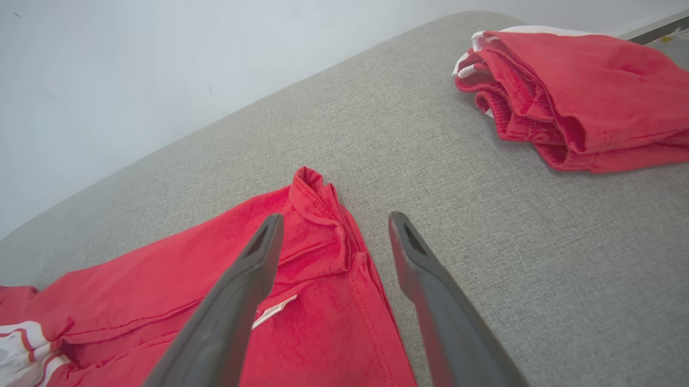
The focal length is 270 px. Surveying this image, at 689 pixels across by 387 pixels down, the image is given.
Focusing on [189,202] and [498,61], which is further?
[189,202]

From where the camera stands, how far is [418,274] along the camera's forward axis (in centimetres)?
7.8

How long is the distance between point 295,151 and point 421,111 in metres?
0.133

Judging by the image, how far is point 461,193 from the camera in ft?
0.640

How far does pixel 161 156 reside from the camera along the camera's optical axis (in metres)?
0.404

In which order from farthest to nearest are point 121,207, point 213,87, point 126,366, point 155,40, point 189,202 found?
point 213,87
point 155,40
point 121,207
point 189,202
point 126,366

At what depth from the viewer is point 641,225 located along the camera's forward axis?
0.151 metres

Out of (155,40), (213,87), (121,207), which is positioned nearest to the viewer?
(121,207)

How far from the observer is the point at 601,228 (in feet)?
0.517

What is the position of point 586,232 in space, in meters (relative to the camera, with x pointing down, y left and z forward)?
(0.012, -0.149, 0.159)

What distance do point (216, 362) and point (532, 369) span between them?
161 millimetres

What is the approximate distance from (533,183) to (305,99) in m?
0.281

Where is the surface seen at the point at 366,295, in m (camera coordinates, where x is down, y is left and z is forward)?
(0.050, -0.013, 0.161)

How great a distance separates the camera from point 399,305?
0.558 ft

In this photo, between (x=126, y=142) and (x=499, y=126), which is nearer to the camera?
(x=499, y=126)

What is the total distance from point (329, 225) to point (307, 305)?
5.6 cm

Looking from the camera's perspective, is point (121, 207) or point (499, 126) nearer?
point (499, 126)

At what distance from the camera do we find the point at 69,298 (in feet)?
0.777

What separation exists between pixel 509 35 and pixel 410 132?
0.108m

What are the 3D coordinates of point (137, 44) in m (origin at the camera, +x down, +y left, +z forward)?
(-0.301, 0.368, 0.450)

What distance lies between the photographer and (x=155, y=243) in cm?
24.7

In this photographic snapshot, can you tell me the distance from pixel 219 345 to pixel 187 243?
0.641ft

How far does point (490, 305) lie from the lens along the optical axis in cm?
15.7
